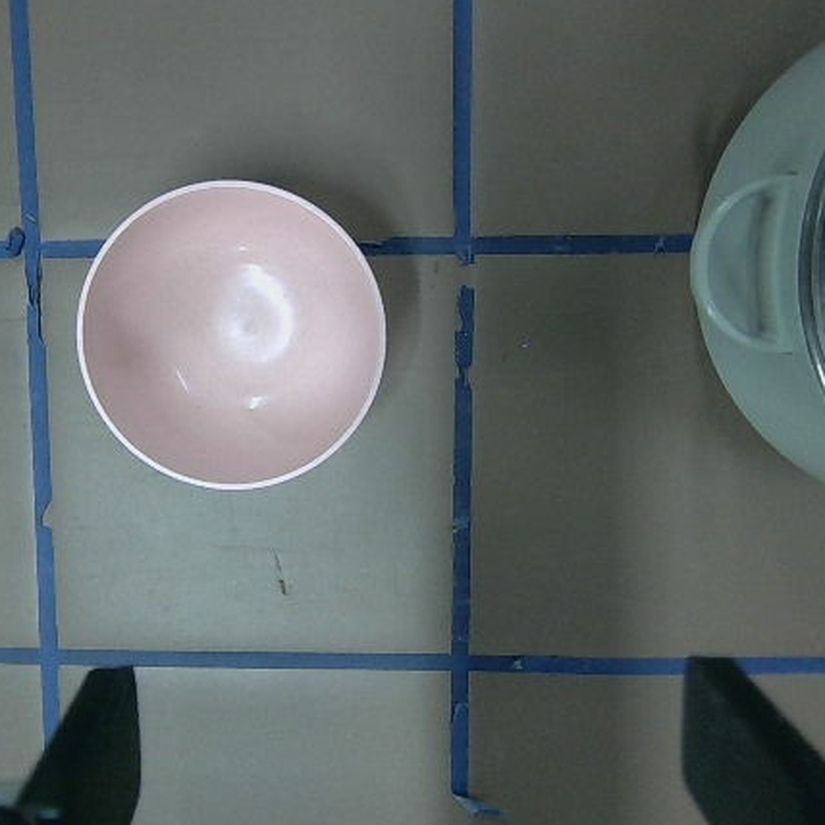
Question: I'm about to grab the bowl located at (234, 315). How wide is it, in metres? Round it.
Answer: 0.15 metres

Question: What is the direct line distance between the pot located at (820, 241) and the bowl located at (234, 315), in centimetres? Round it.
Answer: 28 centimetres

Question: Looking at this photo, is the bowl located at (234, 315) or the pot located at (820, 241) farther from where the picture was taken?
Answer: The bowl

